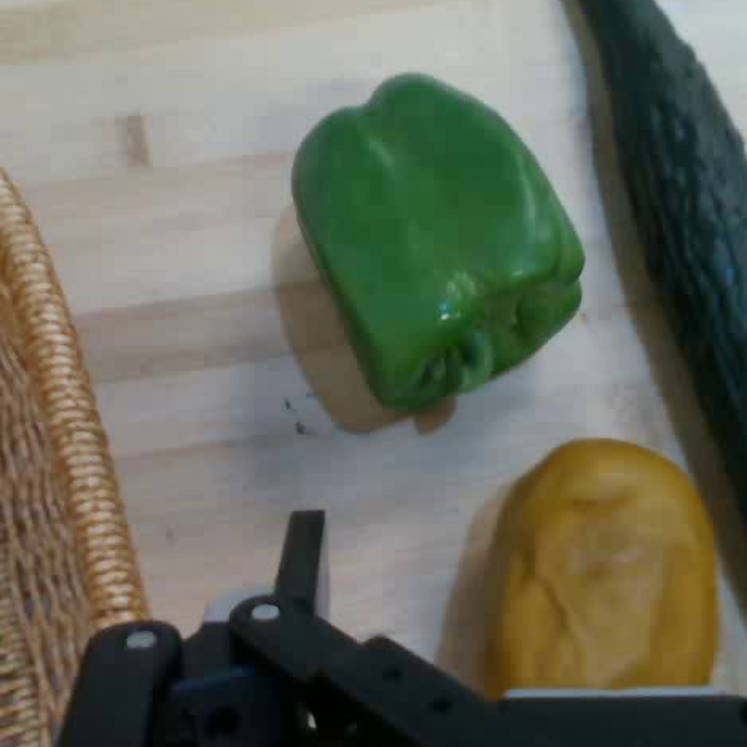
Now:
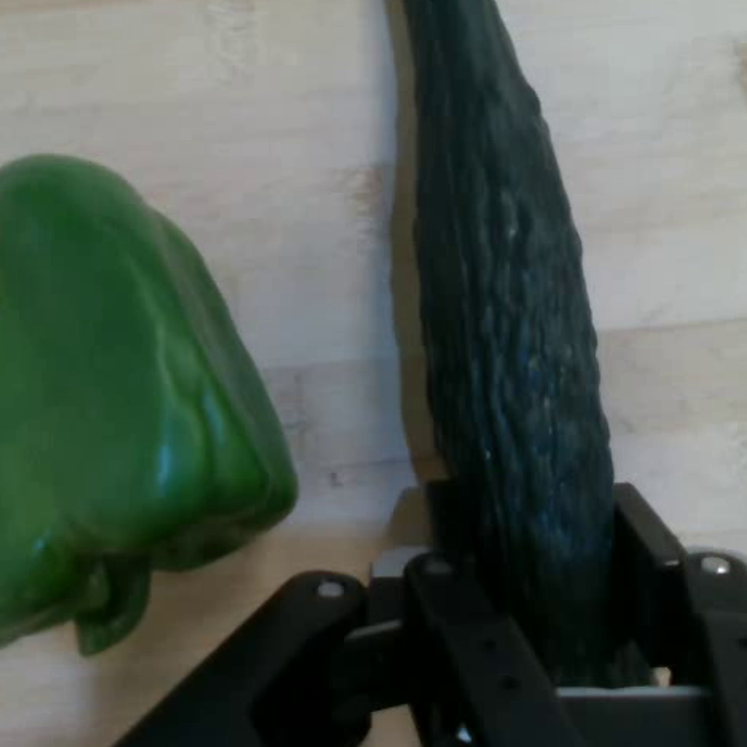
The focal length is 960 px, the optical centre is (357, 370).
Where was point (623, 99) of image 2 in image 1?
out of view
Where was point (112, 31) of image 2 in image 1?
[393, 29]
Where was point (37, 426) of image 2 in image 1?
[442, 219]
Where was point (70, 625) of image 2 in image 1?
[407, 421]
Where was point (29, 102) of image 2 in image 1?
[341, 79]
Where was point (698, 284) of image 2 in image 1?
out of view
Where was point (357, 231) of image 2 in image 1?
[582, 150]
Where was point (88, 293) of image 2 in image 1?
[465, 139]
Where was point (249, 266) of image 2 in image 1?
hidden
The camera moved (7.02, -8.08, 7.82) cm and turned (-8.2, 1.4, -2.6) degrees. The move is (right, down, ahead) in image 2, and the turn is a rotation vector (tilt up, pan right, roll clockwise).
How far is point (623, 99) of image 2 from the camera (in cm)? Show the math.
In image 1: out of view, so can't triangulate
Depth by eye ≈ 23.5 cm
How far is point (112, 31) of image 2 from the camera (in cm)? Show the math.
In image 1: (393, 29)
Lens distortion: small
Corrected for the turn = (393, 29) rotated by (8.2, -1.4, 2.6) degrees = (391, -133)
Disparity in x = 391 − 112 = 279 px
Pixels from centre = 391 − 357 = 34 px
Depth = (focal length × move right − pixels from centre × move ahead) ÷ disparity = (960 × 7.02 − 34 × 7.82) ÷ 279 = (6739.2 − 265.88) ÷ 279 = 6473.32 ÷ 279 = 23.2 cm
